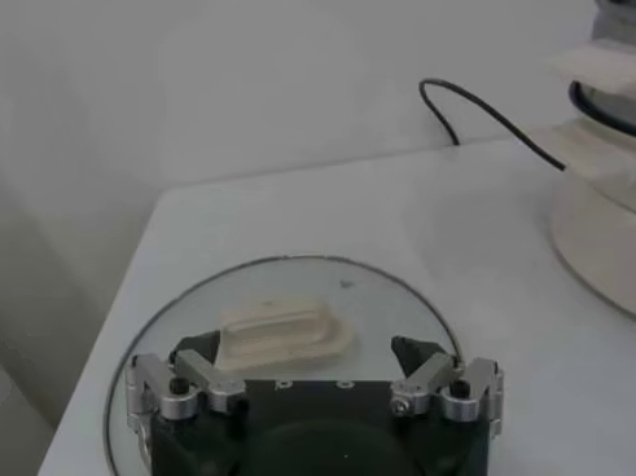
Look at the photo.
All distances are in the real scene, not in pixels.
(1) Next, the distance between point (159, 105) and point (83, 58). Tell me briefly.
Solution: Straight line: 108 mm.
(2) Distance, point (333, 60) to point (623, 295)? Tell me briefly.
Solution: Best guess: 419 mm.
(3) Looking at this photo, is point (623, 295) or point (83, 58) farther from where the picture was taken? Tell me briefly.
Solution: Point (83, 58) is deeper.
(4) distance from camera to point (333, 60)? Tell me briefly.
Solution: Looks like 570 mm.
(5) Given 1100 mm, is point (159, 105) nearer the camera than that? Answer yes or no.
Solution: Yes.
(6) Check which of point (485, 45) and point (90, 269) is farther from the camera. Tell me briefly.
Solution: Point (90, 269) lies farther out.
(7) How far is point (97, 203) from where the picture was taken? Tell me briefly.
Solution: 633 mm.
